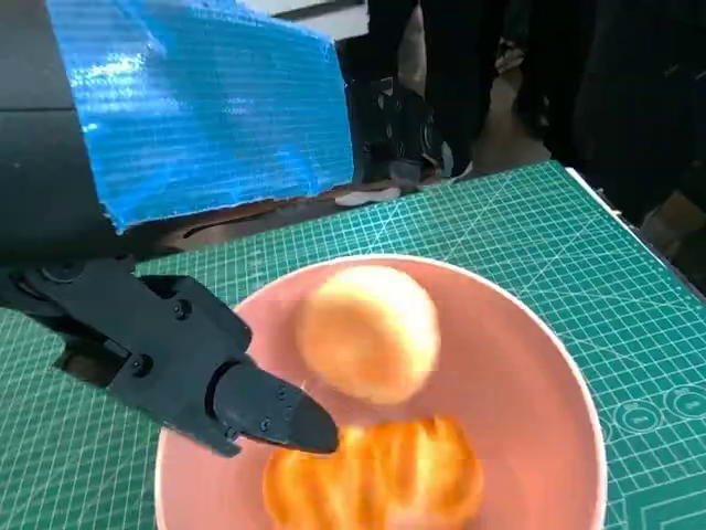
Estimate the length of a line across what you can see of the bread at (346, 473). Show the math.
True span ≈ 11.0 cm
Opposite edges: (264, 473), (482, 473)
Apparent span = 482 - 264 = 218 px
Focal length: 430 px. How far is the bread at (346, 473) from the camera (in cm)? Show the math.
Depth = focal length · true span / apparent span = 430 · 11.0 / 218 = 21.7 cm
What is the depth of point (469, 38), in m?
1.061
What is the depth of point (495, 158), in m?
1.561
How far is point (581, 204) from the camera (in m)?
0.401
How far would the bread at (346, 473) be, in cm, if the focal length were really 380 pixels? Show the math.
Depth = focal length · true span / apparent span = 380 · 11.0 / 218 = 19.2 cm
